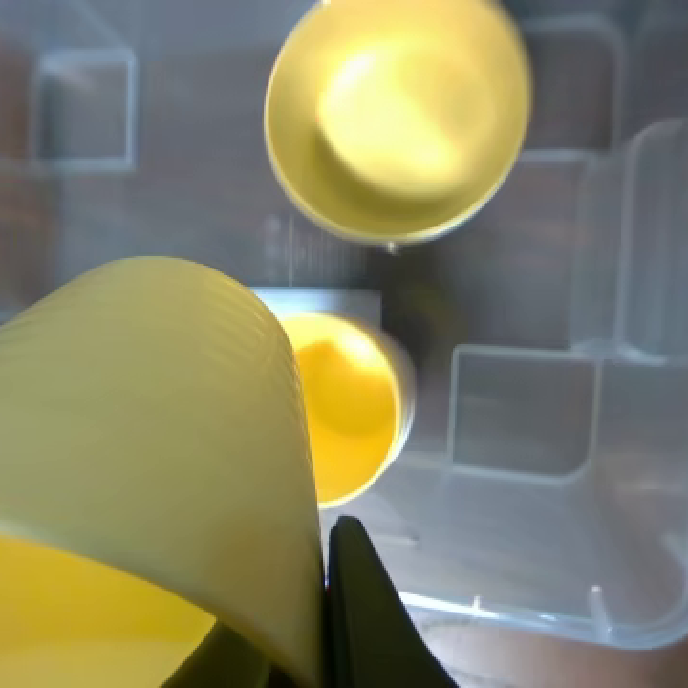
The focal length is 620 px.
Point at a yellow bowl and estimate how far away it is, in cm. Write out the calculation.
Location: (398, 102)
Endpoints: (264, 121), (528, 121)
Size in the image = 528 - 264 = 264 px
Real size ≈ 11.6 cm
Distance = focal length · real size / size in the image = 620 · 11.6 / 264 = 27.2 cm
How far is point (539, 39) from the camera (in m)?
0.32
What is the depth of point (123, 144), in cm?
39.3
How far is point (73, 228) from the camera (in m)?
0.41
